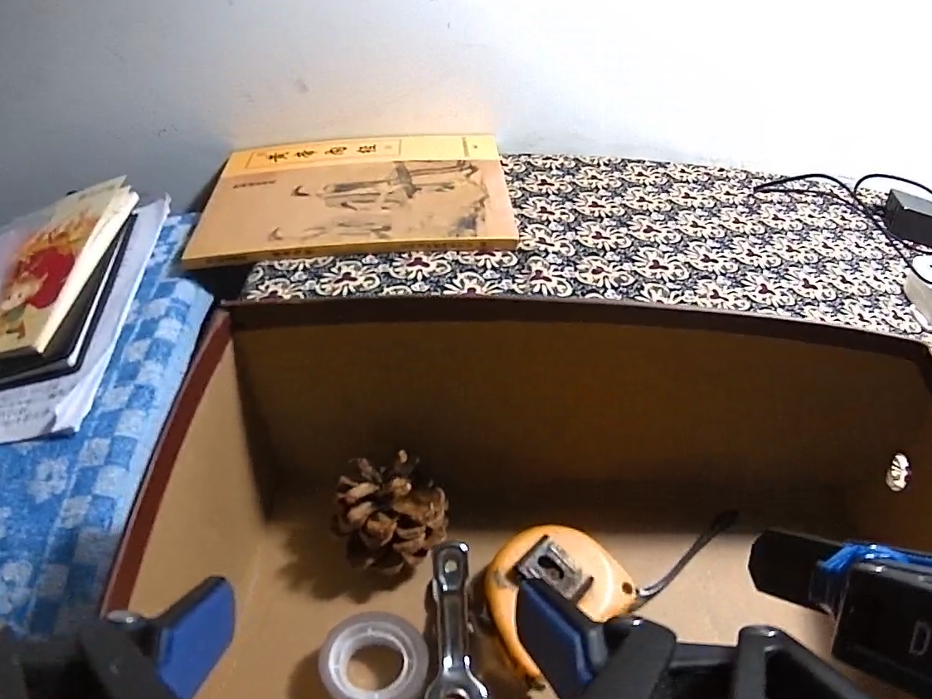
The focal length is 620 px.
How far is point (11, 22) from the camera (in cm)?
39.3
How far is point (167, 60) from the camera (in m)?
0.448
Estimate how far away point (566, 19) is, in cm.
41.4
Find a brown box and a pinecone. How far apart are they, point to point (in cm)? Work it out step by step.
Brown box: at (575, 384), depth ≈ 23.6 cm
Pinecone: at (390, 510), depth ≈ 24.7 cm
Offset in the image plane ≈ 8.8 cm
Depth offset = 24.7 - 23.6 = 1.1 cm
Distance = √(offset in the image plane² + depth offset²) = √(8.8² + 1.1²) = 8.9 cm
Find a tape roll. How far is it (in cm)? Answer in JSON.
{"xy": [373, 665], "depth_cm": 23.6}
